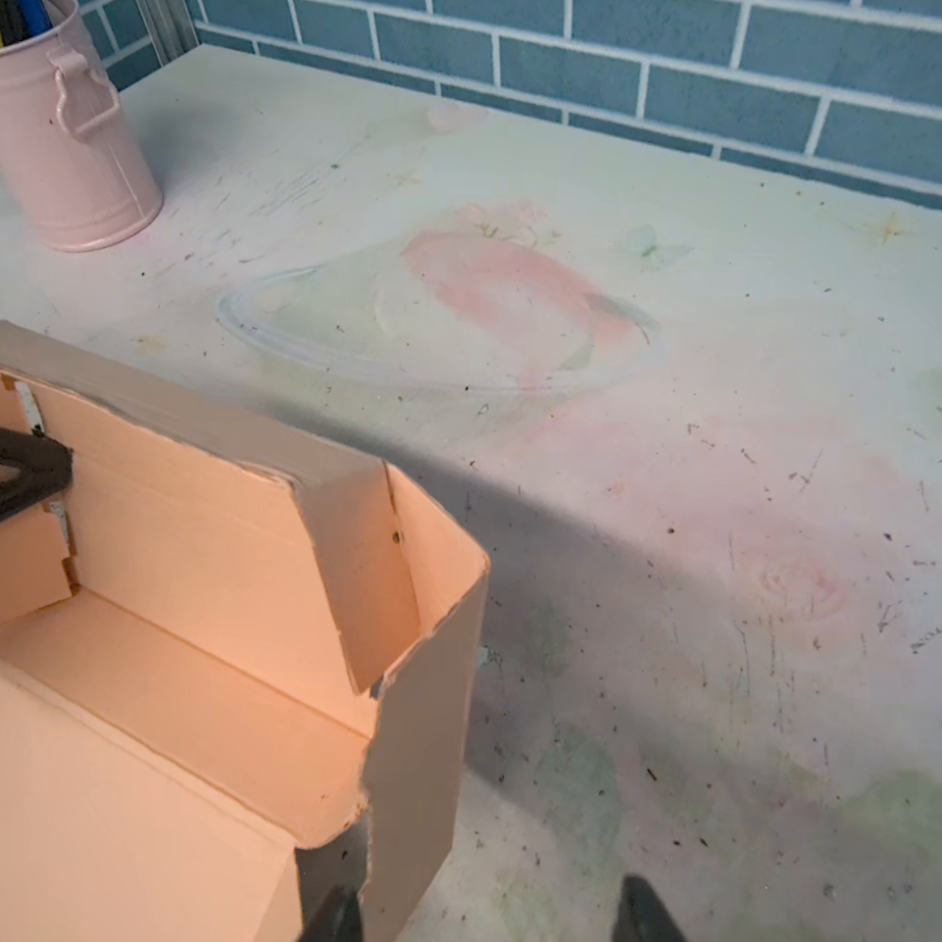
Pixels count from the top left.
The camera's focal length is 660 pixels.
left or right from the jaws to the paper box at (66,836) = left
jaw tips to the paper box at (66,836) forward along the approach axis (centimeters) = 7.9
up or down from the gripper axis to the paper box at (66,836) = down
